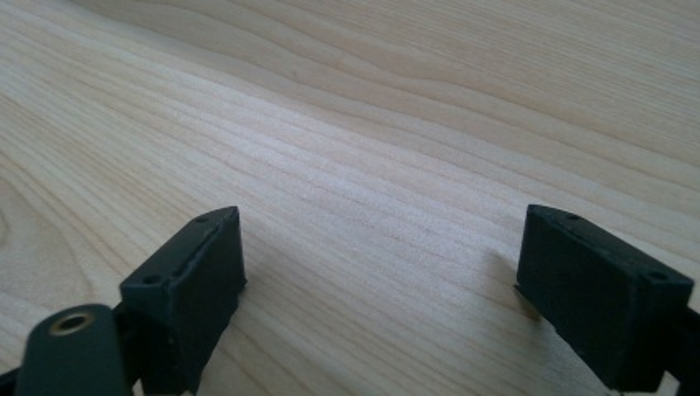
Question: what is distance of point column 56, row 251 to the camera
A. 21.2 centimetres
B. 10.7 centimetres
C. 5.4 centimetres
D. 42.0 centimetres
Answer: B

Question: is point column 608, row 78 closer than 8.4 centimetres to the camera
A. No
B. Yes
Answer: A

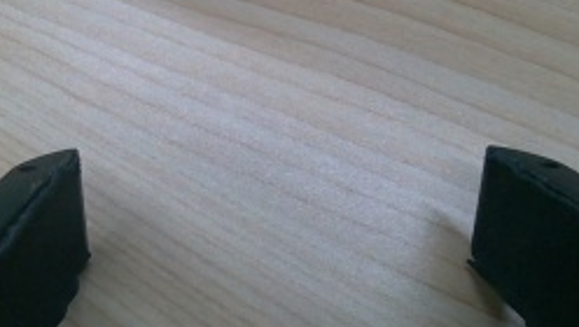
Question: what is distance of point column 426, row 274 to the camera
A. 19.5 centimetres
B. 5.7 centimetres
C. 10.6 centimetres
Answer: C

Question: is point column 92, row 188 closer than 6 centimetres to the camera
A. Yes
B. No
Answer: B

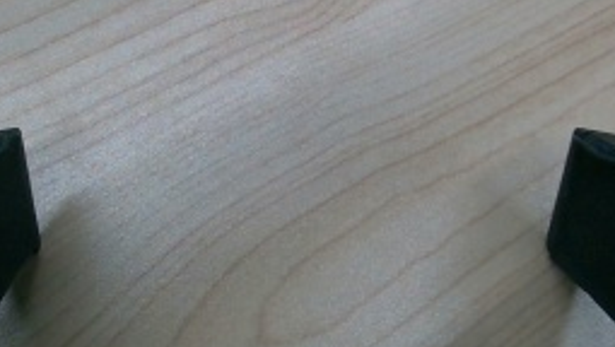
Question: what is distance of point column 382, row 254 to the camera
A. 63.4 centimetres
B. 33.9 centimetres
C. 9.7 centimetres
D. 18.1 centimetres
Answer: C

Question: is point column 25, row 290 closer than 4 centimetres to the camera
A. No
B. Yes
Answer: A

